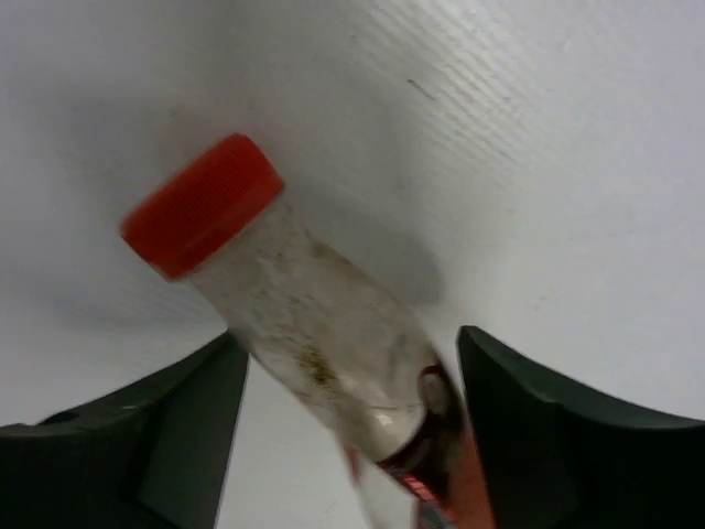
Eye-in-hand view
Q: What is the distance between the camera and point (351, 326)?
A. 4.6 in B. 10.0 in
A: A. 4.6 in
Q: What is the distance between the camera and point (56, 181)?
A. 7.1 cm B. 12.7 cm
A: B. 12.7 cm
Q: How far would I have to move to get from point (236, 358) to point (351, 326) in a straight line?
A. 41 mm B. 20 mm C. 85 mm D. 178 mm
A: A. 41 mm
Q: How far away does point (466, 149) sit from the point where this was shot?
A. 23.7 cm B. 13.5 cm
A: B. 13.5 cm
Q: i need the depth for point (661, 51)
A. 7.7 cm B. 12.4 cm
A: B. 12.4 cm
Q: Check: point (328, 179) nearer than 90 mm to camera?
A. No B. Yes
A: A. No
